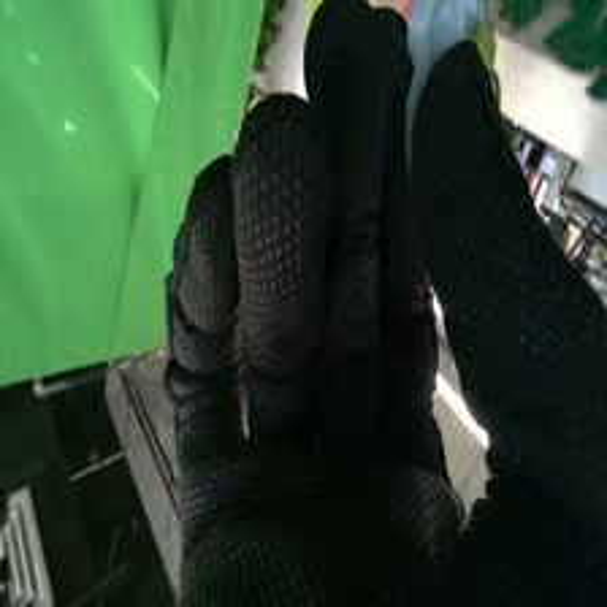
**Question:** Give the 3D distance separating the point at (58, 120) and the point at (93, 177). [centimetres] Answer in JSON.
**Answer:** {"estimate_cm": 13.9}

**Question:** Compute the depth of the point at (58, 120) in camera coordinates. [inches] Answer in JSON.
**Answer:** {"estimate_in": 37.3}

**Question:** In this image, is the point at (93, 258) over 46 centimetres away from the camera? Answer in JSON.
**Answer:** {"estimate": true}

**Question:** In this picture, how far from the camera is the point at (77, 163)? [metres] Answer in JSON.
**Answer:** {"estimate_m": 1.017}

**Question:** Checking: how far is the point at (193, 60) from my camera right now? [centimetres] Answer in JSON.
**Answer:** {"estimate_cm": 114.1}

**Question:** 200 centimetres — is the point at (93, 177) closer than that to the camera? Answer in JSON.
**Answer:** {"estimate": true}

